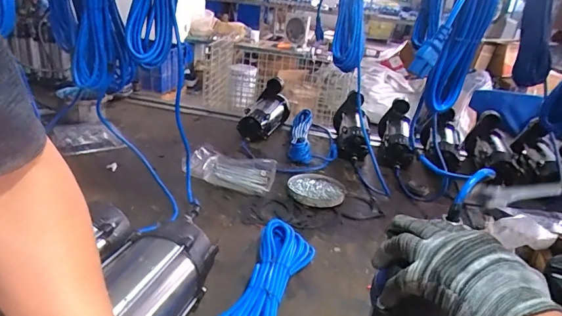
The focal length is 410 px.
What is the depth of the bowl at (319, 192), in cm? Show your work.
Opposite edges: (286, 186), (345, 194)
Actual span ≈ 14.7 cm
Span in the image = √((345 − 286)² + (194 − 186)²) = 60 px
Distance = focal length × actual span ÷ span in the image = 410 × 14.7 ÷ 60 = 100.5 cm
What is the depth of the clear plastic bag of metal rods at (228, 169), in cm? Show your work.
Opposite edges: (190, 159), (274, 180)
Actual span ≈ 22.2 cm
Span in the image = √((274 − 190)² + (180 − 159)²) = 87 px
Distance = focal length × actual span ÷ span in the image = 410 × 22.2 ÷ 87 = 104.6 cm
